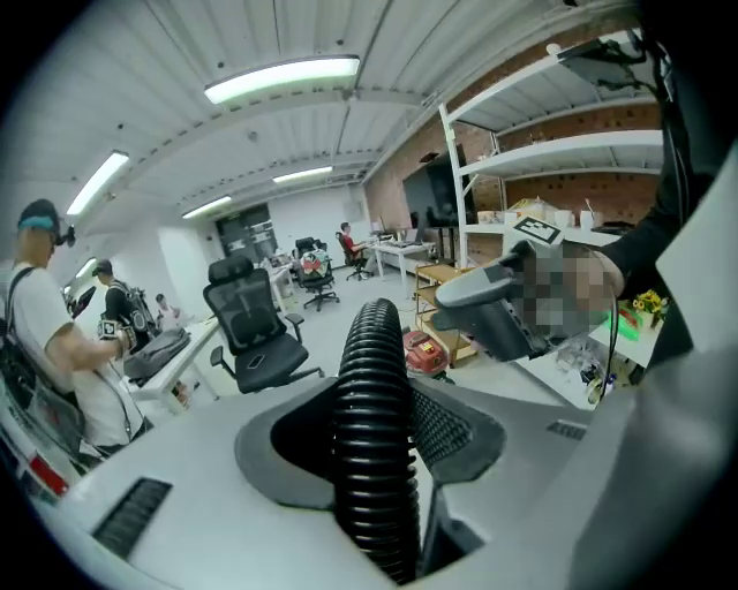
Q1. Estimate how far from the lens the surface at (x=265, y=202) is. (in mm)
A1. 4673 millimeters.

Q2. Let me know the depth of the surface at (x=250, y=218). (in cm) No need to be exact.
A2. 469 centimeters.

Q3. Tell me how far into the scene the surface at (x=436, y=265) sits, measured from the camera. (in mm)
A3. 1653 millimeters.

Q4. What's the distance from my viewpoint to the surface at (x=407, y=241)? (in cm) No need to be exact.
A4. 286 centimeters.

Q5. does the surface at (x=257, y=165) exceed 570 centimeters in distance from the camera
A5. No.

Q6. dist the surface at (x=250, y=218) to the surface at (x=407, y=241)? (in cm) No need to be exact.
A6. 507 centimeters.

